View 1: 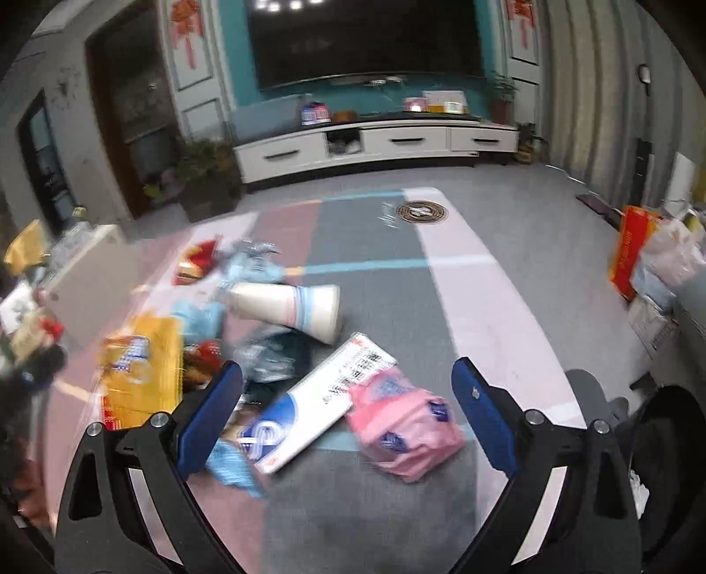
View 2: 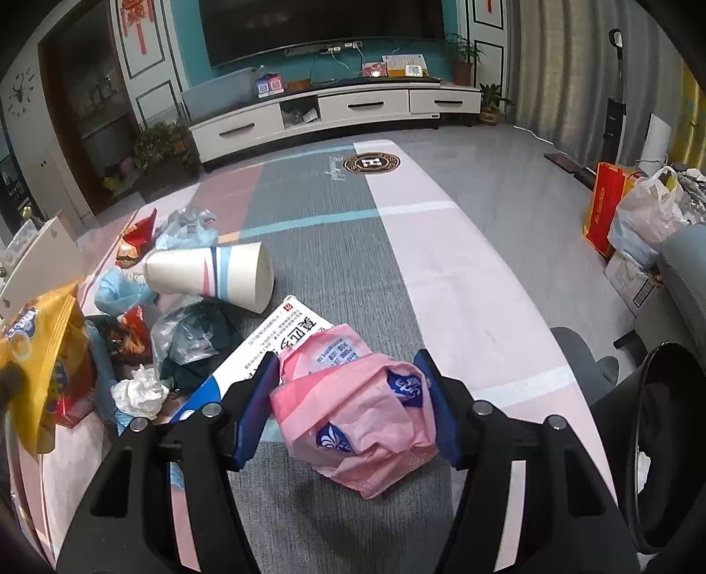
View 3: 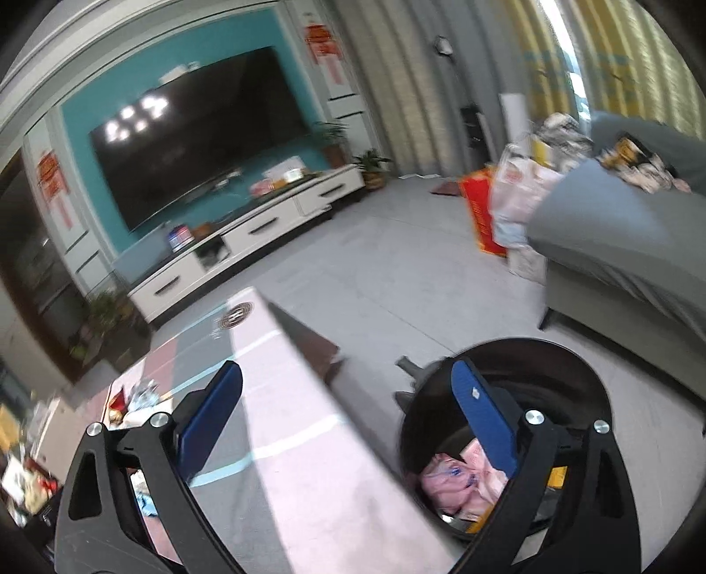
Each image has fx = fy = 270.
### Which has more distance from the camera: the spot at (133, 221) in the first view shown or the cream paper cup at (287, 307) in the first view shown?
the spot at (133, 221) in the first view shown

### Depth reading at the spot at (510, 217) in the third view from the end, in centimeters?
117.3 cm

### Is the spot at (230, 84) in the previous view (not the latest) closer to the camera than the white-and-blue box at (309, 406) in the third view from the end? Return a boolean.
false

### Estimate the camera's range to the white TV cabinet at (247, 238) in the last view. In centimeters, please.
184.7 cm

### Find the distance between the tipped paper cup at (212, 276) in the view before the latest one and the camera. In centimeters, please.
16.6 cm

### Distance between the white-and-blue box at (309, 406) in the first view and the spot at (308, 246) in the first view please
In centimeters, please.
24.6 cm

